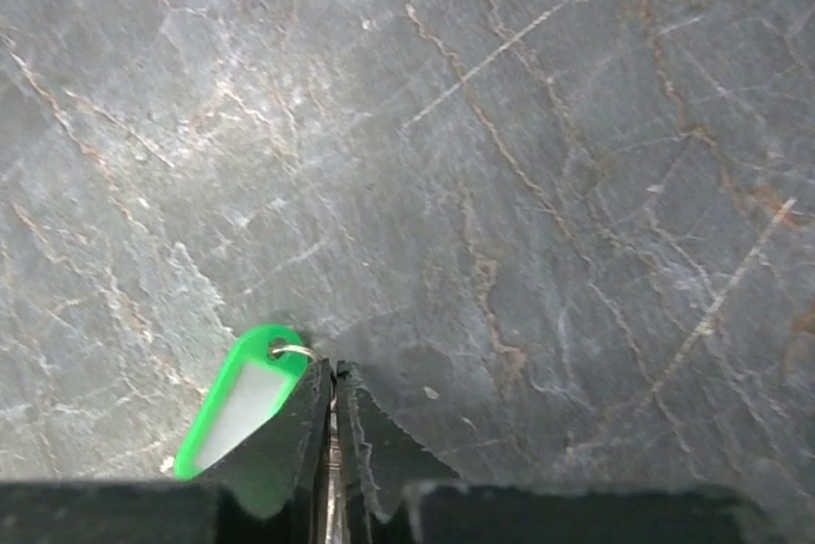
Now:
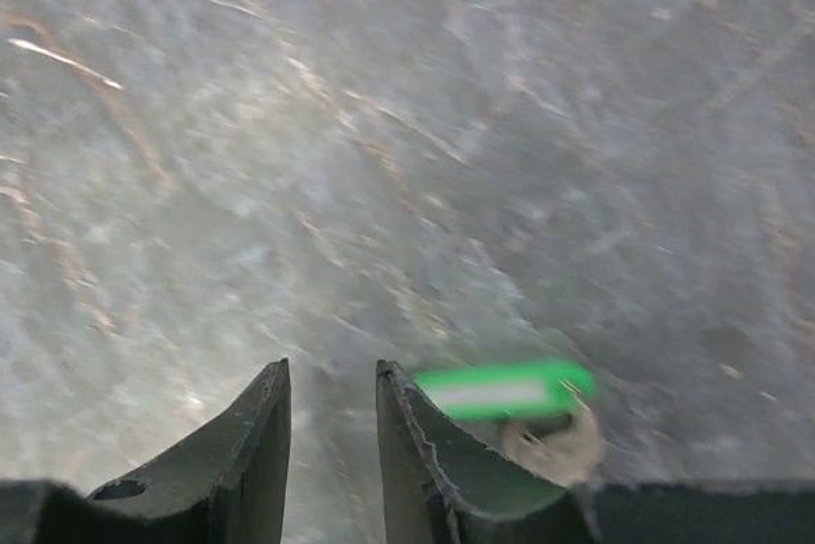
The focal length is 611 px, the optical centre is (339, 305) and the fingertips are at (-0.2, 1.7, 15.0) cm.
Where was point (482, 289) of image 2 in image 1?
[187, 293]
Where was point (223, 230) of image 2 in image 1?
out of view
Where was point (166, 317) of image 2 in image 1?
out of view
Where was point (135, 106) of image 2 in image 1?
out of view
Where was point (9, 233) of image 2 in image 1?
out of view
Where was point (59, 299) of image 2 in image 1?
out of view
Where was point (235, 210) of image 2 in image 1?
out of view
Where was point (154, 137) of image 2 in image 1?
out of view
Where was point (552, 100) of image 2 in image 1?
[258, 107]
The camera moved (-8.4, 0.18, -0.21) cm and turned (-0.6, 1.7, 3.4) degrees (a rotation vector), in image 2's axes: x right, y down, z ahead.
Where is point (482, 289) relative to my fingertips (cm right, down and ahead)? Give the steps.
Same point in image 1: (187, 293)
Lens distortion: small
With the camera's turn undone = (187, 293) rotated by (0.6, -1.7, -3.4) degrees = (167, 296)
Disparity in x = 167 - 482 = -315 px
Pixels from centre = 167 - 339 = -172 px
Depth = (focal length · move right - pixels from centre · move ahead) / disparity = (611 · (-8.4) - (-172) · (-0.21)) / (-315) = (-5132.4 - 36.12) / (-315) = -5168.52 / (-315) = 16.4 cm
Right of the camera = (x - centre x) · depth / focal length = (482 - 339) · 16.4 / 611 = 3.8 cm
Down from the camera = (y - centre y) · depth / focal length = (289 - 305) · 16.4 / 611 = -0.4 cm
From the fingertips = (right, down, depth) - fingertips = (3.8, -0.4, 16.4) - (-0.2, 1.7, 15.0) = (4.0, -2.1, 1.4) cm
Between the fingers? no
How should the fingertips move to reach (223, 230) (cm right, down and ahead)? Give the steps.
Same point in image 1: out of view, so can't triangulate
Estimated depth ≈ 16.9 cm
Right of the camera = (x - centre x) · depth / focal length = (223 - 339) · 16.9 / 611 = -3.2 cm
Down from the camera = (y - centre y) · depth / focal length = (230 - 305) · 16.9 / 611 = -2.1 cm
From the fingertips = (right, down, depth) - fingertips = (-3.2, -2.1, 16.9) - (-0.2, 1.7, 15.0) = (-3.0, -3.8, 1.9) cm
Between the fingers? no
